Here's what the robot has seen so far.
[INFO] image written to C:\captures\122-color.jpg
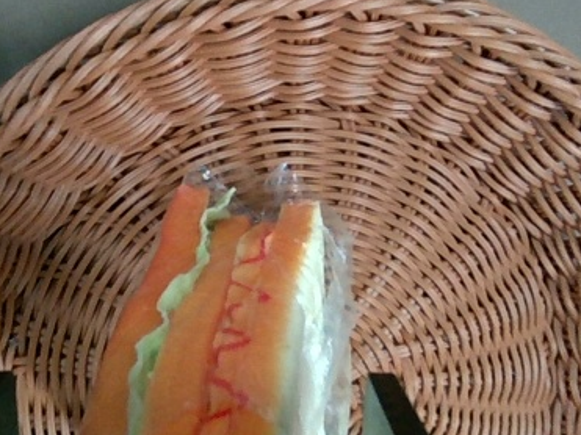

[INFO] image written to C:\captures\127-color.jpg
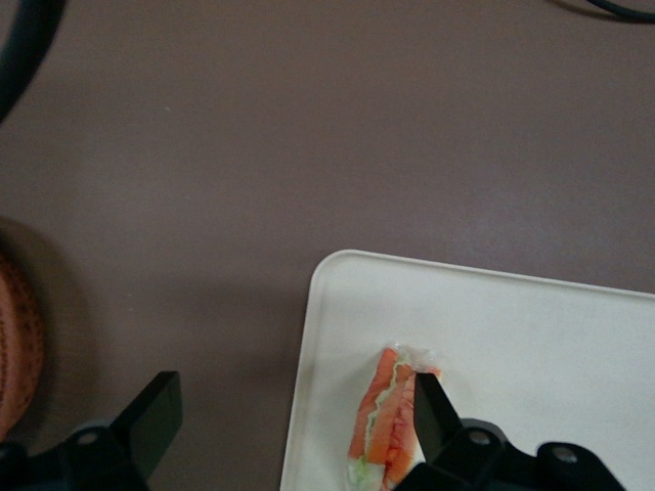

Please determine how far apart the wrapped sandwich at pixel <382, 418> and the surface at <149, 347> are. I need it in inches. 9.2 in
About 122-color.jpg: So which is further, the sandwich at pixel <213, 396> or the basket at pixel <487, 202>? The basket
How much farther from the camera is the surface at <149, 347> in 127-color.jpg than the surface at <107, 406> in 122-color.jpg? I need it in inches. 9.7 in
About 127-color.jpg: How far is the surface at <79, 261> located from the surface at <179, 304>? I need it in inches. 4.5 in
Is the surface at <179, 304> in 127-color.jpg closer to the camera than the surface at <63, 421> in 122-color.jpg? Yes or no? No
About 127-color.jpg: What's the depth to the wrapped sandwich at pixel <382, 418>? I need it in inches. 10.8 in
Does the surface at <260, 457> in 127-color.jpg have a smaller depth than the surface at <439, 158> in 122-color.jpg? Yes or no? No
